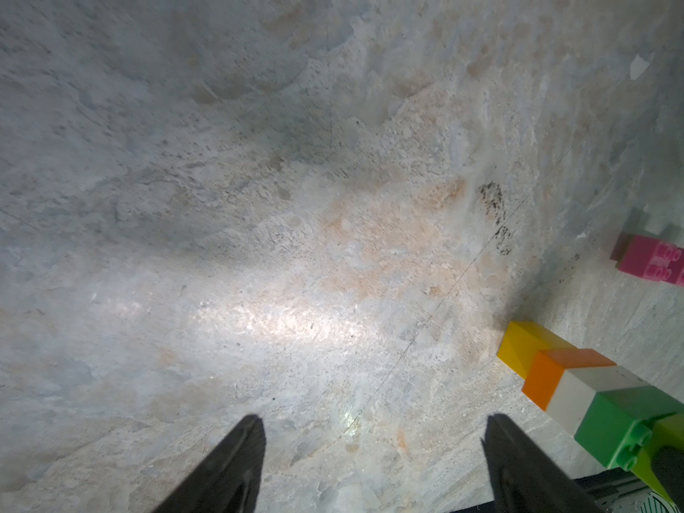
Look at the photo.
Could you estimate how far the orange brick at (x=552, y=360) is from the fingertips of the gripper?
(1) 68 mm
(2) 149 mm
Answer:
(2)
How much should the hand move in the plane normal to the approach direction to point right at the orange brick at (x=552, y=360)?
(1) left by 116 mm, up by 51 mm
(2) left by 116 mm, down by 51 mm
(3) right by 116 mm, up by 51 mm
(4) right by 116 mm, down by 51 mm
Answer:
(4)
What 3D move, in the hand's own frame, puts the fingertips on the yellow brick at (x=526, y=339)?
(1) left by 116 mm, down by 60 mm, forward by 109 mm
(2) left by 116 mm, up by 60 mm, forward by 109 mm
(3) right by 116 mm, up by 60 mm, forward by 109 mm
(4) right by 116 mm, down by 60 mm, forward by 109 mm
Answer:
(4)
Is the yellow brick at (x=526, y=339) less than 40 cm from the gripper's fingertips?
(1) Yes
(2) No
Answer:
(1)
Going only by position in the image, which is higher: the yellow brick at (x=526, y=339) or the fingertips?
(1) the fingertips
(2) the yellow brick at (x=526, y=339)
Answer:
(2)
